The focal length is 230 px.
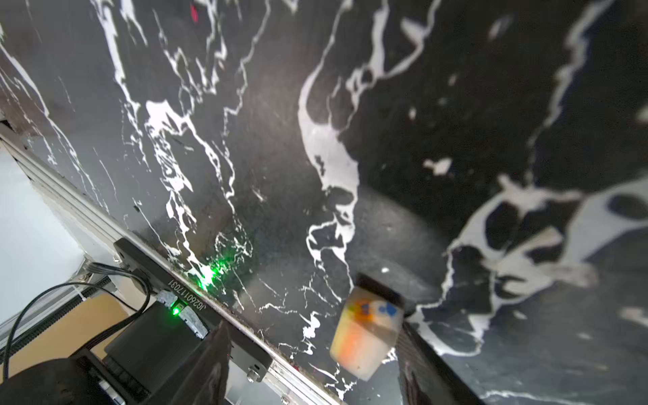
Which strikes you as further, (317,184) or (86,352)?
(86,352)

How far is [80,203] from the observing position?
0.24m

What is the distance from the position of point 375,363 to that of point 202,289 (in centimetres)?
16.1

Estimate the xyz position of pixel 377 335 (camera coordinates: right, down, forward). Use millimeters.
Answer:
(23, 46, 86)

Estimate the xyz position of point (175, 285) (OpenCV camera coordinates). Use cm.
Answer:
(-13.2, 7.1, 21.5)

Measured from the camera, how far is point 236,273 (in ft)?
0.48

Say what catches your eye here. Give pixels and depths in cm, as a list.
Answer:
- eraser (367,333): 8.7 cm

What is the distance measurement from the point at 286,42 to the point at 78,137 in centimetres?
18.2

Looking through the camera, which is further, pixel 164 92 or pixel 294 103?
pixel 164 92

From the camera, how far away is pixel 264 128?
0.247 ft

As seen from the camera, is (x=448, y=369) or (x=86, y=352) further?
(x=86, y=352)

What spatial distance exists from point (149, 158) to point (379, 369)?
0.535ft

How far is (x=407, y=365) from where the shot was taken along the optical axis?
0.283 ft

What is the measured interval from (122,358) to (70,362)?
36mm

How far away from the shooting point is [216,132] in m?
0.09

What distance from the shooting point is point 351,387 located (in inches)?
6.08

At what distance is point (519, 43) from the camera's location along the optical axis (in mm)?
39

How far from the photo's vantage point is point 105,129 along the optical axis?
0.425 feet
